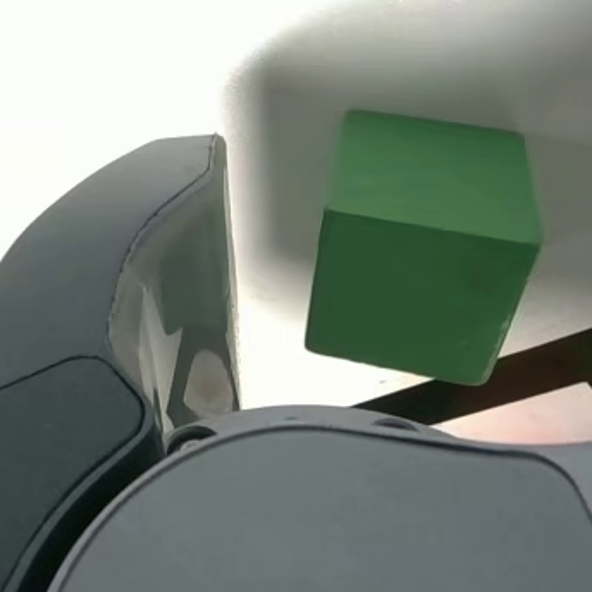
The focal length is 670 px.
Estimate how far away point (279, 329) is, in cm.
20.6
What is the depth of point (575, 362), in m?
0.18
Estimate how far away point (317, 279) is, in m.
0.14
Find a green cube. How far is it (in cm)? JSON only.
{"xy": [431, 224], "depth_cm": 12.3}
